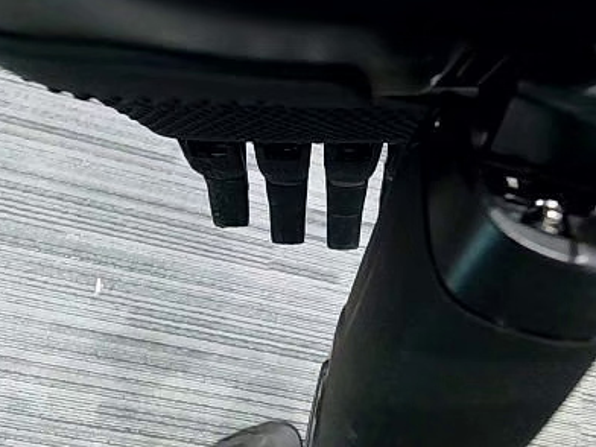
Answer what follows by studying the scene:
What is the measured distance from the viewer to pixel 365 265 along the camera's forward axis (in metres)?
0.07

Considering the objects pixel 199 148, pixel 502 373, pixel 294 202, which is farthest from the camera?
pixel 294 202

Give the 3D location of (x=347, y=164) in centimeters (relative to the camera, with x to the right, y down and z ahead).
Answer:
(1.5, -1.7, 13.6)

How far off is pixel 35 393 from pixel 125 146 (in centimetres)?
30.8

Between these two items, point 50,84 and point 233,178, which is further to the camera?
point 233,178

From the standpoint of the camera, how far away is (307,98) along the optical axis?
65 mm

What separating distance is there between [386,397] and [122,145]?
611 mm

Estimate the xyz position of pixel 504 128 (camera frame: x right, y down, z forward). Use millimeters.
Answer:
(25, -11, 54)

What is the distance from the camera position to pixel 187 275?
1.920 feet

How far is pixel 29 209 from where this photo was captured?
586 mm

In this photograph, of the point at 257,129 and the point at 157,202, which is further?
the point at 157,202

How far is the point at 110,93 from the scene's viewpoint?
6.6 centimetres

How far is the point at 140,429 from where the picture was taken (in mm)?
544

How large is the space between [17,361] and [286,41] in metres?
0.61

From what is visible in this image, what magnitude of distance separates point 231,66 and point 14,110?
664 millimetres

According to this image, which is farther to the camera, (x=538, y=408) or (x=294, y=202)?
(x=294, y=202)

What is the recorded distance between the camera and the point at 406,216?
60 mm

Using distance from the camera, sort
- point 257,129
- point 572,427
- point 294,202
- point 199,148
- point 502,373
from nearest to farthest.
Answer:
point 502,373
point 257,129
point 199,148
point 294,202
point 572,427

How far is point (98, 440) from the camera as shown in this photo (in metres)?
0.54

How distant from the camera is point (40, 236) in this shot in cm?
58.0

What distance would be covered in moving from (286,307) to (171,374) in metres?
0.16

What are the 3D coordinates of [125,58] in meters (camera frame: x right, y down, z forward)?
(-0.021, -0.020, 0.058)
